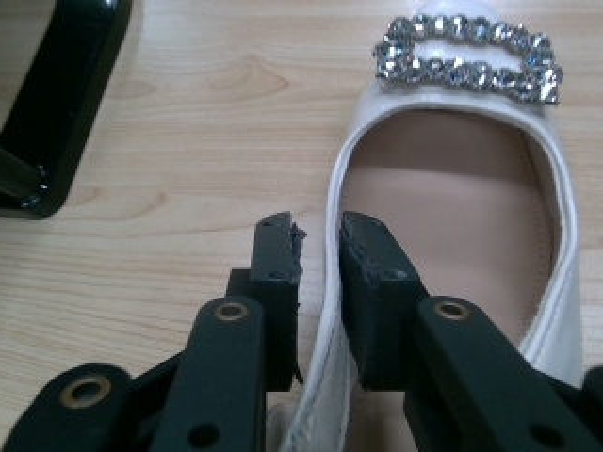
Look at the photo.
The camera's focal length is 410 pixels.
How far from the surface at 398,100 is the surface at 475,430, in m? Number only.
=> 0.100
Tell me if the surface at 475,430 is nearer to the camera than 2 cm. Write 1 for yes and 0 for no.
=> 0
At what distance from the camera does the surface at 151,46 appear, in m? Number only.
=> 0.211
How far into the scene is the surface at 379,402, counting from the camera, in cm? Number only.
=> 13.9
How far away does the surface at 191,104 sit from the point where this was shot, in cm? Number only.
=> 19.4
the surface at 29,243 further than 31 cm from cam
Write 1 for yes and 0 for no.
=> 0
